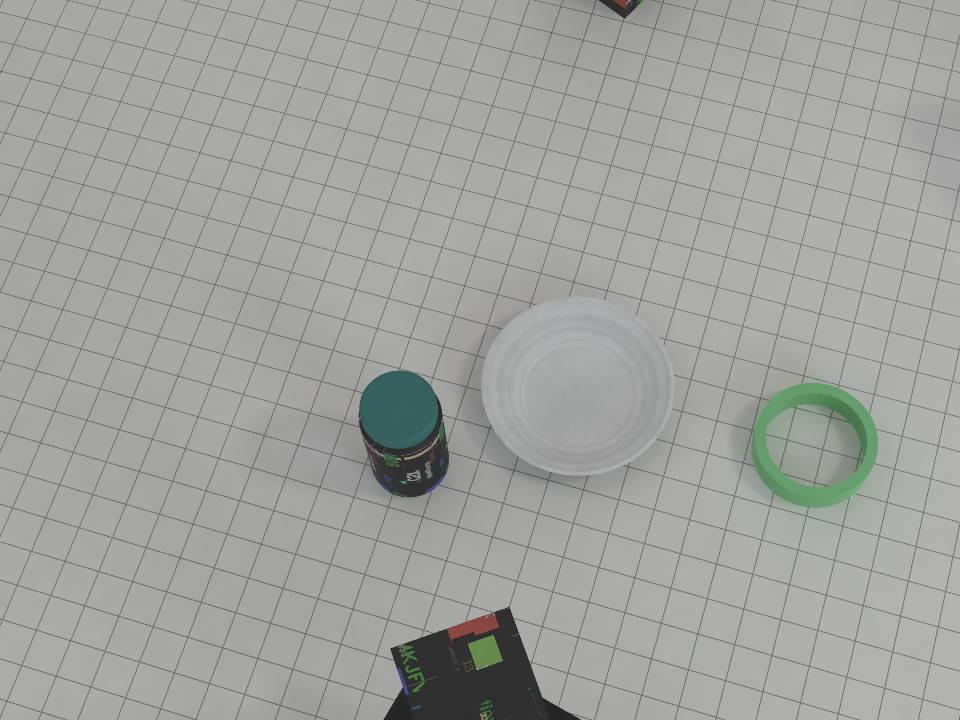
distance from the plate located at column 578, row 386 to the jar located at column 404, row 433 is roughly 0.2 meters
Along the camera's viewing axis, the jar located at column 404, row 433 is 1.2 meters out.
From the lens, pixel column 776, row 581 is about 1.3 meters away.
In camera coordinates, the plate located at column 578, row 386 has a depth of 1.3 meters.
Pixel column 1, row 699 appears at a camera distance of 1.3 meters.
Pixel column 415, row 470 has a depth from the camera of 1.3 meters.
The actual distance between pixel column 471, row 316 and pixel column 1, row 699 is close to 0.5 meters.
